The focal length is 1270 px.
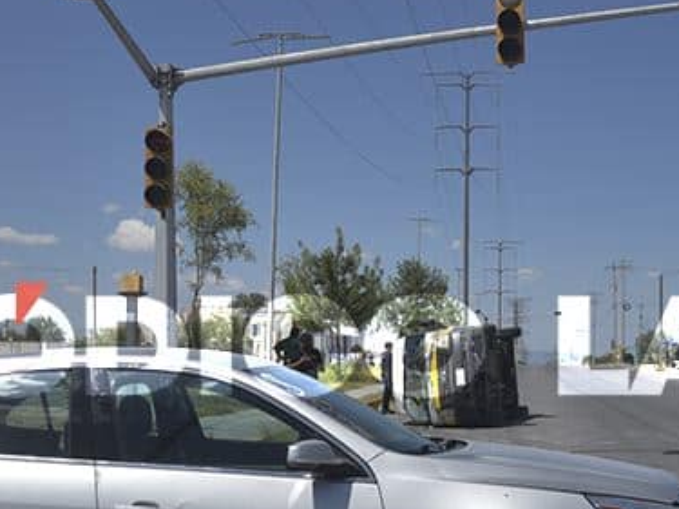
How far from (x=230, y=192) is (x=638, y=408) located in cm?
2089

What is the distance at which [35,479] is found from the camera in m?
5.16

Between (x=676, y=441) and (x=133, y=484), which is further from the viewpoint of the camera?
(x=676, y=441)

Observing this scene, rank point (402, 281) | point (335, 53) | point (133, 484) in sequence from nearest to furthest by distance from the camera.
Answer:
point (133, 484), point (335, 53), point (402, 281)

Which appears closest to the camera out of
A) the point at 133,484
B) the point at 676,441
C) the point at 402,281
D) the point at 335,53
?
the point at 133,484

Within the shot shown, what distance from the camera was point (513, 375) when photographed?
1101 inches

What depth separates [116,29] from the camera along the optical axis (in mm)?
14967

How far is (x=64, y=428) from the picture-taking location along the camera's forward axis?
5.31m

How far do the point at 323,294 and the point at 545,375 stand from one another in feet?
73.4

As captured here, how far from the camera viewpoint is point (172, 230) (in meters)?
16.1

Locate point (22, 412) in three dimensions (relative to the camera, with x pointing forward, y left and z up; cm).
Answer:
(537, 134, -67)

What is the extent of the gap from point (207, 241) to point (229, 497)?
144ft

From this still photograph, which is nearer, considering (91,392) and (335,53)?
(91,392)

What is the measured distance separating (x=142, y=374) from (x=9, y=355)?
0.70 metres

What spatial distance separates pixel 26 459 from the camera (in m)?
5.22

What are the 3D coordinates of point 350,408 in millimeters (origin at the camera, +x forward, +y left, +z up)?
(5798, -50, -707)

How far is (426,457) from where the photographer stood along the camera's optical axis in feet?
17.5

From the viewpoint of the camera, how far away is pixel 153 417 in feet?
17.4

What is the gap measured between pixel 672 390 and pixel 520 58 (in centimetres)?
3675

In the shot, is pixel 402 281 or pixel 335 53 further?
pixel 402 281

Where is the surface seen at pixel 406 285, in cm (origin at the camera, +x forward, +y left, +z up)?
(7241, -382, -179)

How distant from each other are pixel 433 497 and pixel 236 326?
47.2 meters

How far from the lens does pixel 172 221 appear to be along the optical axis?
15.9 meters
